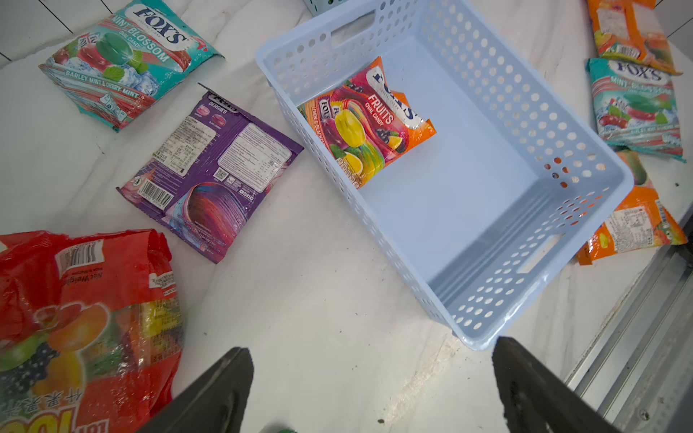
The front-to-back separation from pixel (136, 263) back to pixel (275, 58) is 37 millimetres.
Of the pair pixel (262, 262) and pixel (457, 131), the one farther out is pixel (457, 131).
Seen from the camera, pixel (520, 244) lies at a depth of 299 millimetres.
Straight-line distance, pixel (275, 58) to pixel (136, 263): 223 millimetres.
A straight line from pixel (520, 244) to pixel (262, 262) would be 307 millimetres long.
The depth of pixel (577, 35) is 417 millimetres.
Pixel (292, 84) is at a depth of 281 millimetres.
